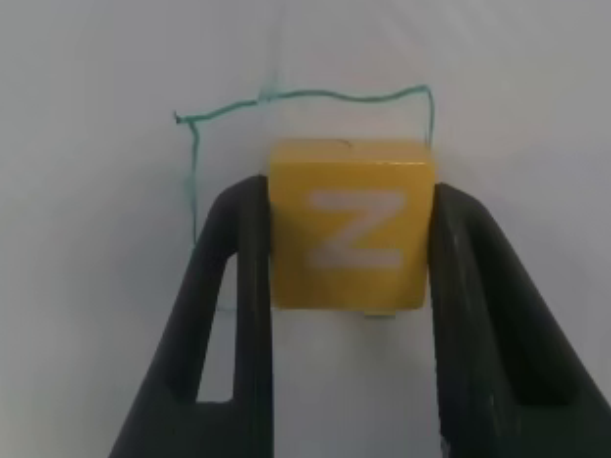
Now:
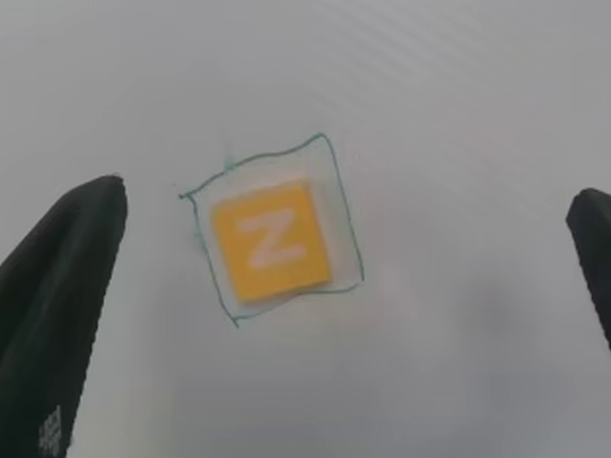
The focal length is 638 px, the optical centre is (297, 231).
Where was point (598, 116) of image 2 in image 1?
out of view
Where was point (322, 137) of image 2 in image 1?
[424, 93]
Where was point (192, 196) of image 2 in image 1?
[196, 124]
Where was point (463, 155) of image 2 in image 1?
[607, 177]
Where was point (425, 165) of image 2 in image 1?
[551, 175]
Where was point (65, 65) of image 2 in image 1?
out of view
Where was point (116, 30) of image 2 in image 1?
out of view
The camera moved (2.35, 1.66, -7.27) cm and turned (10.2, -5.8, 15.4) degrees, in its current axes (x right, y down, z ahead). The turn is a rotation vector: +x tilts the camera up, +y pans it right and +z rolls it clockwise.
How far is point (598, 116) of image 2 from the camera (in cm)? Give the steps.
Match in image 1: out of view, so can't triangulate
Depth by eye ≈ 19.5 cm
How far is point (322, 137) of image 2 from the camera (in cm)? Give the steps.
Match in image 1: (424, 93)
Lens distortion: small
With the camera's turn undone = (424, 93) rotated by (-10.2, 5.8, -15.4) degrees = (461, 169)
Shift in x = 461 - 322 = 139 px
Pixels from centre = 461 - 297 = 164 px
Depth = (focal length · move right - pixels from centre · move ahead) / shift = (638 · 2.35 - 164 · (-7.27)) / 139 = (1499.3 - (-1192.28)) / 139 = 2691.58 / 139 = 19.4 cm
